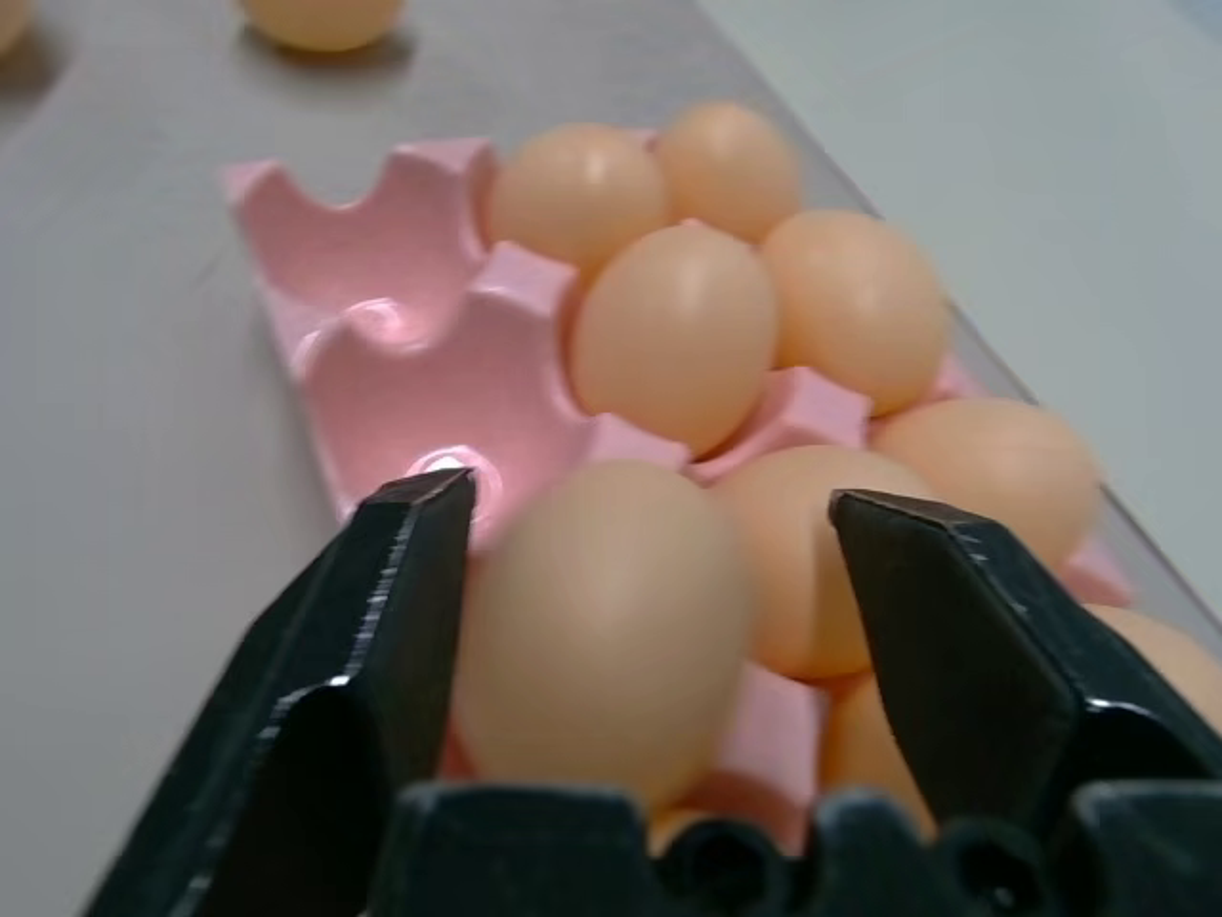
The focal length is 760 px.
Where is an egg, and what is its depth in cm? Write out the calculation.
Location: (613, 600)
Edge pixels: (468, 603), (746, 654)
Apparent size = sqrt((746 - 468)^2 + (654 - 603)^2) = 283 px
Actual size: about 3.7 cm
Depth = focal length * actual size / apparent size = 760 * 3.7 / 283 = 9.9 cm
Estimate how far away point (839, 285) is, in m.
0.154
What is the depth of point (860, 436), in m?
0.146
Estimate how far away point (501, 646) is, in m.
0.091
